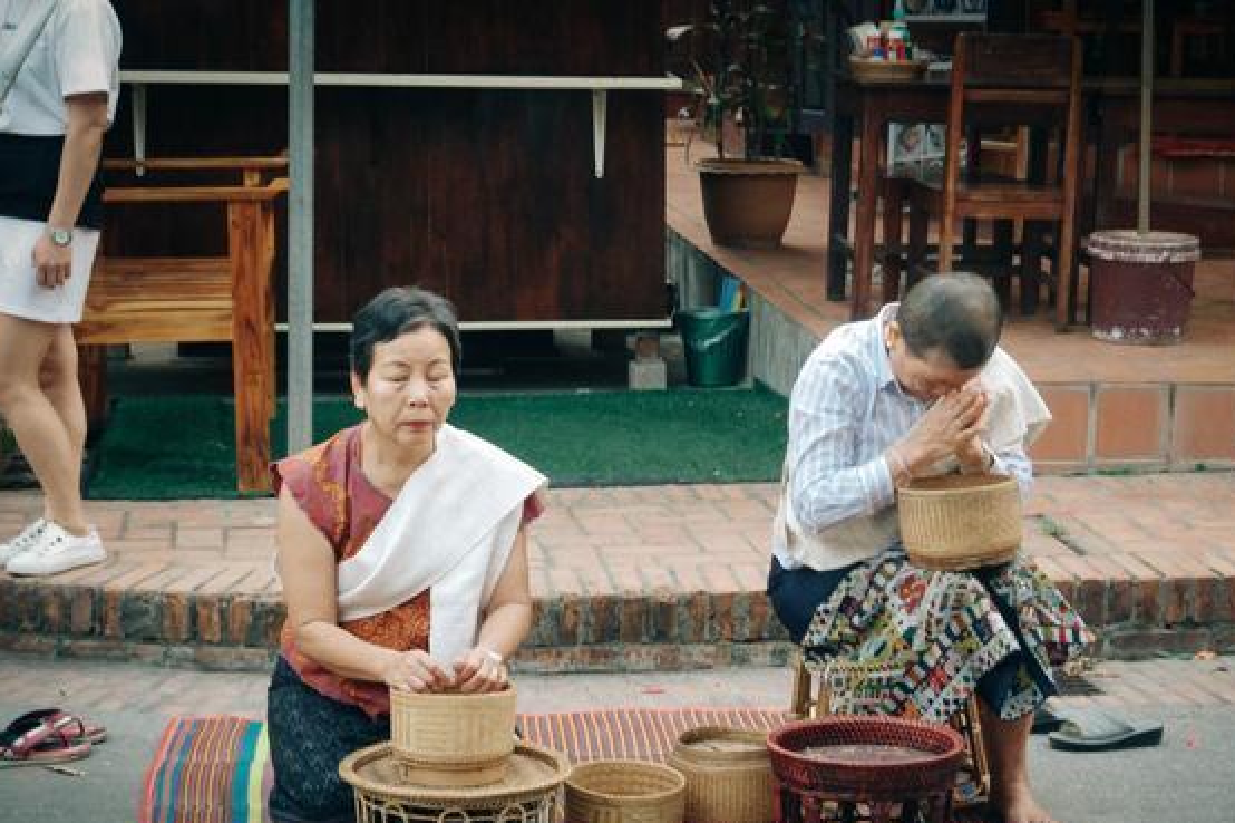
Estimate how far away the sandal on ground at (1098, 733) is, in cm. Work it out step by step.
Opposite edges: (1048, 734), (1164, 734)
Physical span: about 27.5 cm
Apparent span = 1164 - 1048 = 116 px
Focal length: about 2180 px
Distance = focal length * physical span / apparent span = 2180 * 27.5 / 116 = 516.8 cm
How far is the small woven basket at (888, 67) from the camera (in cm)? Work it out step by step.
Opposite edges: (849, 69), (927, 69)
Physical span: about 28.7 cm
Apparent span = 927 - 849 = 78 px
Distance = focal length * physical span / apparent span = 2180 * 28.7 / 78 = 802.1 cm
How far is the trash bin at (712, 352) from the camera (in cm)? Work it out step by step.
Opposite edges: (713, 306), (713, 388)
Physical span: about 32.9 cm
Apparent span = 388 - 306 = 82 px
Distance = focal length * physical span / apparent span = 2180 * 32.9 / 82 = 874.7 cm
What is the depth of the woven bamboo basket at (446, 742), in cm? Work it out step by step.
Opposite edges: (390, 738), (518, 738)
Physical span: about 22.5 cm
Apparent span = 518 - 390 = 128 px
Distance = focal length * physical span / apparent span = 2180 * 22.5 / 128 = 383.2 cm
